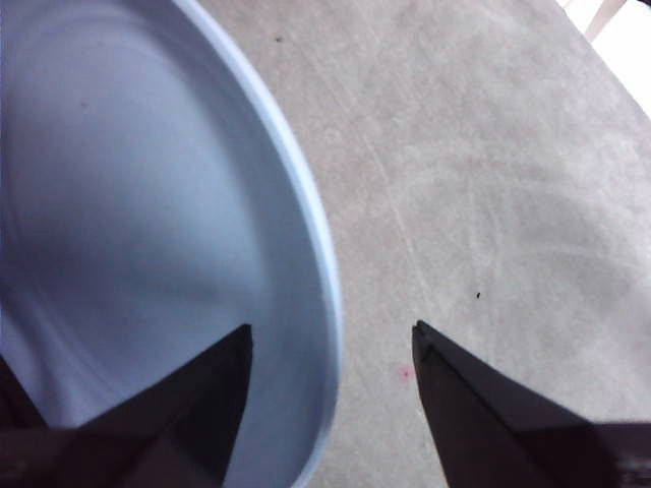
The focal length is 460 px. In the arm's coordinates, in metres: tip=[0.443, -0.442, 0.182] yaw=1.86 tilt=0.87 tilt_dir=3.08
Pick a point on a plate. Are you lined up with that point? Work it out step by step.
Plate: pixel (132, 234)
Spot straight below the gripper: (305, 372)
Error right in the picture ≈ -0.058 m
Error up in the picture ≈ 0.050 m
Picture right, in the arm's axes = (cos(yaw), sin(yaw)) = (cos(1.86), sin(1.86)) = (-0.285, 0.958)
Picture up, in the arm's axes = (-sin(yaw), cos(yaw)) = (-0.958, -0.285)
Move = error right · picture right + error up · picture up = -0.058 · (-0.285, 0.958) + 0.050 · (-0.958, -0.285) = (-0.031, -0.070) m
New position = tip + move = (0.443, -0.442) + (-0.031, -0.070) = (0.412, -0.512) m
Length of the move = √((-0.031)² + (-0.070)²) = 0.077 m
Lined up (within 0.02 m)? 0.077 ≥ 0.02, so no
